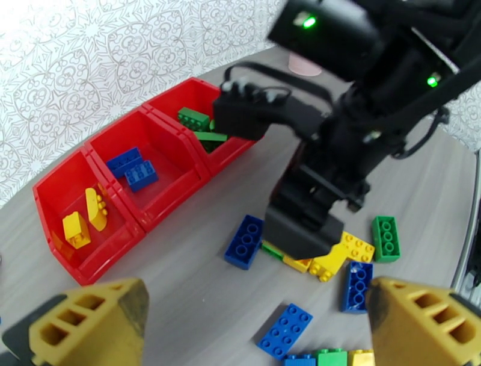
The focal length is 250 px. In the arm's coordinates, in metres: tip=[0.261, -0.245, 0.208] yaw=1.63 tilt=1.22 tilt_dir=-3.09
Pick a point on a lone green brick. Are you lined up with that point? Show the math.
Lone green brick: pixel (385, 238)
Where the gripper would land if lowered straight down: (251, 339)
Offset right in the picture ≈ 0.182 m
Offset up in the picture ≈ 0.111 m
Picture right, in the arm's axes = (cos(yaw), sin(yaw)) = (cos(1.63), sin(1.63)) = (-0.059, 0.998)
Picture up, in the arm's axes = (-sin(yaw), cos(yaw)) = (-0.998, -0.059)
Move = offset right × picture right + offset up × picture up = 0.182 × (-0.059, 0.998) + 0.111 × (-0.998, -0.059) = (-0.122, 0.175) m
New position = tip + move = (0.261, -0.245) + (-0.122, 0.175) = (0.139, -0.070) m
Distance to move = √((-0.122)² + 0.175²) = 0.213 m
Lined up (within 0.02 m)? 0.213 ≥ 0.02, so no
